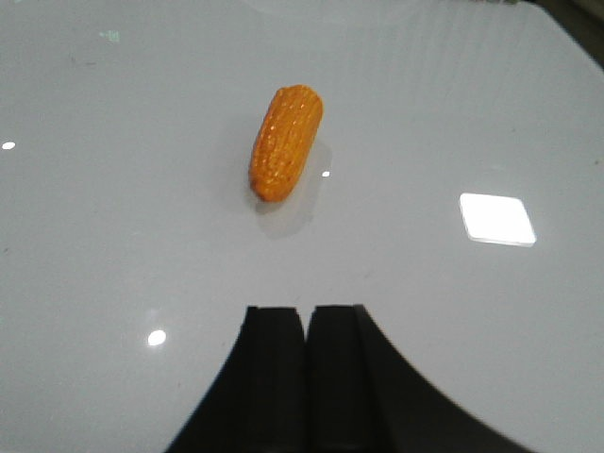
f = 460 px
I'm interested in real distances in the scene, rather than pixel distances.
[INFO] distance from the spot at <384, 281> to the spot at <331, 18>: 48.2 cm.
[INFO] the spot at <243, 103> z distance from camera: 46.9 cm.
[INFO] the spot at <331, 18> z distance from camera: 66.4 cm.
